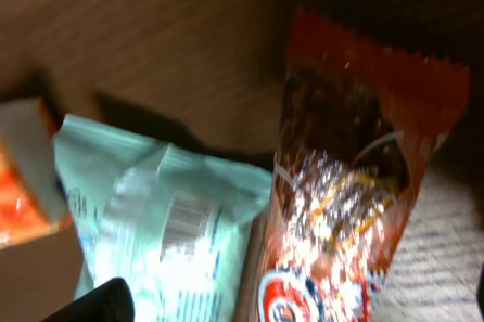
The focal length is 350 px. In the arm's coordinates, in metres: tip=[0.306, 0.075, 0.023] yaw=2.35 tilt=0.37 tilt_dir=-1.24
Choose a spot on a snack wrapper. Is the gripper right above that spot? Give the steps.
Snack wrapper: at (9, 205)
Going straight down, the gripper lands at: (313, 271)
Error right in the image ≈ -0.124 m
Error up in the image ≈ 0.008 m
Image right, in the arm's axes = (cos(yaw), sin(yaw)) = (cos(2.35), sin(2.35)) = (-0.703, 0.711)
Image up, in the arm's axes = (-sin(yaw), cos(yaw)) = (-0.711, -0.703)
Move = error right · image right + error up · image up = -0.124 · (-0.703, 0.711) + 0.008 · (-0.711, -0.703) = (0.081, -0.094) m
Target = tip + move = (0.306, 0.075) + (0.081, -0.094) = (0.387, -0.019) m
Distance to move = √(0.081² + (-0.094)²) = 0.124 m
Lined up (within 0.02 m)? 0.124 ≥ 0.02, so no
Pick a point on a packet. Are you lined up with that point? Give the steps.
Packet: at (376, 99)
Going straight down, the gripper lands at: (313, 271)
Error right in the image ≈ 0.017 m
Error up in the image ≈ 0.052 m
Image right, in the arm's axes = (cos(yaw), sin(yaw)) = (cos(2.35), sin(2.35)) = (-0.703, 0.711)
Image up, in the arm's axes = (-sin(yaw), cos(yaw)) = (-0.711, -0.703)
Move = error right · image right + error up · image up = 0.017 · (-0.703, 0.711) + 0.052 · (-0.711, -0.703) = (-0.049, -0.024) m
Target = tip + move = (0.306, 0.075) + (-0.049, -0.024) = (0.257, 0.051) m
Distance to move = √((-0.049)² + (-0.024)²) = 0.055 m
Lined up (within 0.02 m)? 0.055 ≥ 0.02, so no
